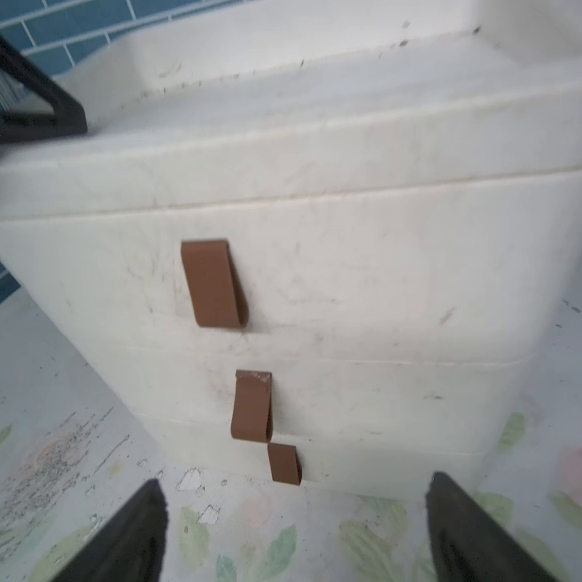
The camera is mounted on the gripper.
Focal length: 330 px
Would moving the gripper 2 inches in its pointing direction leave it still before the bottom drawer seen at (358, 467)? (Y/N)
Y
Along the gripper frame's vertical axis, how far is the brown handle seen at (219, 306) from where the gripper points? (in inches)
0.9 inches up
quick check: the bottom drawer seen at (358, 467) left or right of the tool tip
right
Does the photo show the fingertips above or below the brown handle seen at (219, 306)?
below
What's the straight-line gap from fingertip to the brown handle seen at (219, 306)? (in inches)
2.8 inches
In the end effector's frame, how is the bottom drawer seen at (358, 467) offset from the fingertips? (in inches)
1.9 inches to the right / 4.3 inches down / 3.7 inches forward
